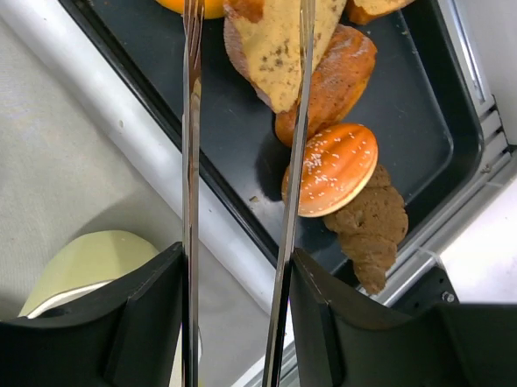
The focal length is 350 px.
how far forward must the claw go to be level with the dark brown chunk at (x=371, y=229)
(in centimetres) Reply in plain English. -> Moving straight along its axis, the tool tip reaches the level of the dark brown chunk at (x=371, y=229) after 8.0 centimetres.
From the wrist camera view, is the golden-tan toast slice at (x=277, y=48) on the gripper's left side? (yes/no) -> No
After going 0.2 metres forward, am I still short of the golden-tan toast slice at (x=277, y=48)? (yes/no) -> No
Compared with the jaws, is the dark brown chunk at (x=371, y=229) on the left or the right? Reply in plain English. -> Relative to the end effector, the dark brown chunk at (x=371, y=229) falls on the right.
